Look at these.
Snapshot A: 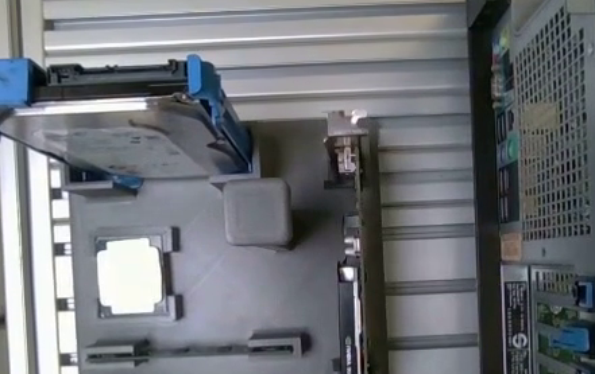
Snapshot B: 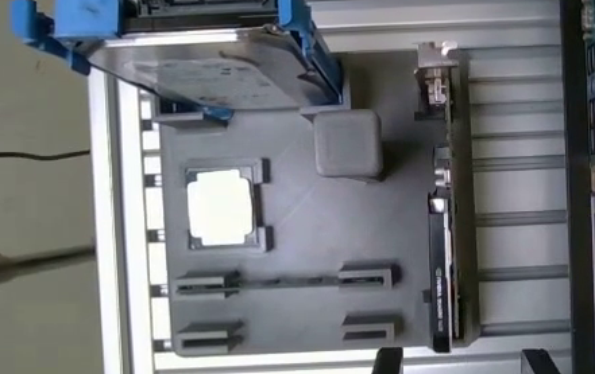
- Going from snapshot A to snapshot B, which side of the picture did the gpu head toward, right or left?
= right
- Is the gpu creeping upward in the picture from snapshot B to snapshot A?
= no
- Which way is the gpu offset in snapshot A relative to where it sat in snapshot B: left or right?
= left
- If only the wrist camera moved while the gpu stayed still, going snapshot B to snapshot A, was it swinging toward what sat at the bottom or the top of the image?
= the top
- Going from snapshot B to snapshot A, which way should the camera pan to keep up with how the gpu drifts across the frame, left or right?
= left
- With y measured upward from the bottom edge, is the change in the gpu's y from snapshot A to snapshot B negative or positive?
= positive
